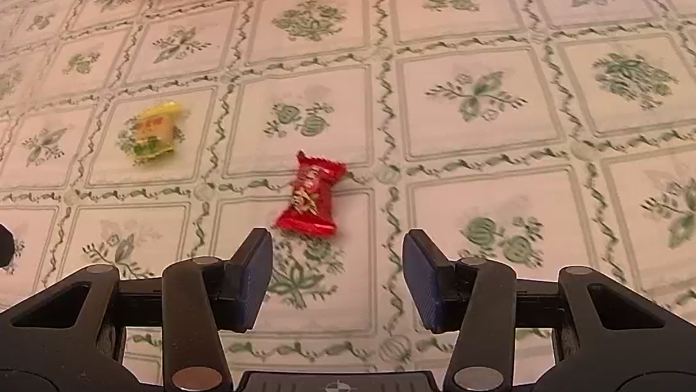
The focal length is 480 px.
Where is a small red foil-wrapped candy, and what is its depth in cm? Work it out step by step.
Location: (309, 194)
Endpoints: (302, 235), (324, 158)
Apparent span = √((324 − 302)² + (235 − 158)²) = 80 px
True span ≈ 3.9 cm
Depth = focal length × true span ÷ apparent span = 480 × 3.9 ÷ 80 = 23.4 cm
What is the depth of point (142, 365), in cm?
19.8
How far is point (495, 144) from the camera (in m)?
0.239
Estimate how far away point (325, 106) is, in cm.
28.0
